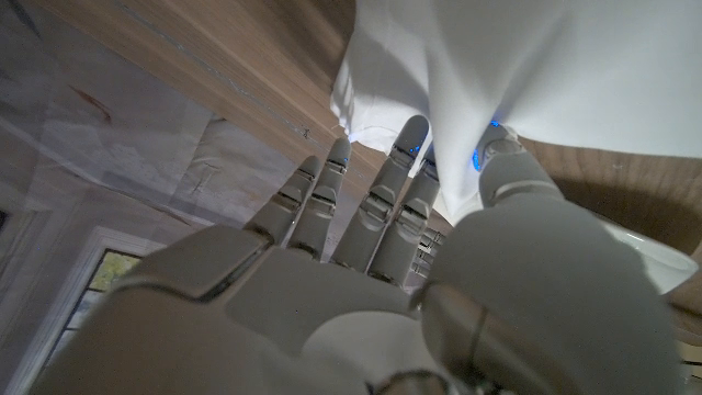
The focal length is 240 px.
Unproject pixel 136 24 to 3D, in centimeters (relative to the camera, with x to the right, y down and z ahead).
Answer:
(-21.9, -16.7, 24.3)

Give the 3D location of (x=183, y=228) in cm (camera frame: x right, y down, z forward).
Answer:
(-34.4, 4.2, 48.9)

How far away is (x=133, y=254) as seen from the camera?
0.45 metres

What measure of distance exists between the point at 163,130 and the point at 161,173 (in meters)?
0.07

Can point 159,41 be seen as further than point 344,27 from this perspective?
Yes

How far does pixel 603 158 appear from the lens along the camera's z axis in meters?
0.13

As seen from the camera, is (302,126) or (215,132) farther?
(215,132)

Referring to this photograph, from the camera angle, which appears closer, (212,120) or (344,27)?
(344,27)

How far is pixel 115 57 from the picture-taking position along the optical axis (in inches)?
15.26

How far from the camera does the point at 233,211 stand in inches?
21.44

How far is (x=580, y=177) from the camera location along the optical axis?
0.15 m

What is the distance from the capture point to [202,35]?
202 mm

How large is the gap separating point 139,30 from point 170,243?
354 mm

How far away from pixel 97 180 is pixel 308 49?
0.47m

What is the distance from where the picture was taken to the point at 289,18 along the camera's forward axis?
135mm

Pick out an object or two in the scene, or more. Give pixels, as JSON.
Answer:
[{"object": "cloth", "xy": [548, 55]}]

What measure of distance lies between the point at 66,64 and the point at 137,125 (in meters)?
0.10

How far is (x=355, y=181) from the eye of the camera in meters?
0.51
